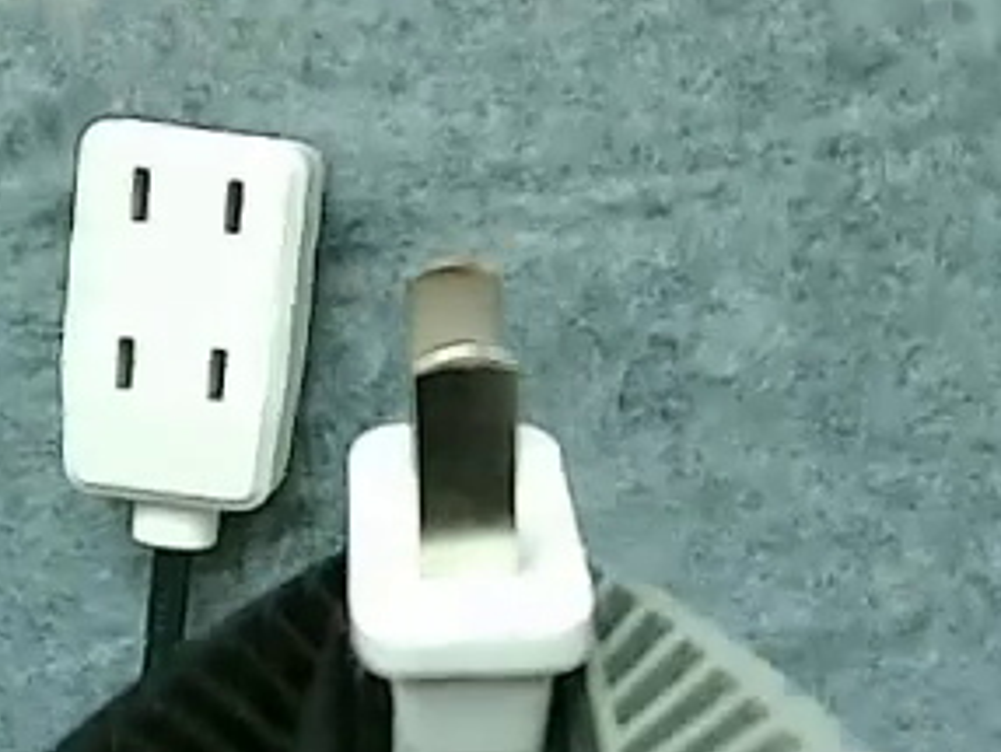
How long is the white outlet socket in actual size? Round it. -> About 2 inches.
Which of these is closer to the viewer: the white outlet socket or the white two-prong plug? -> The white two-prong plug.
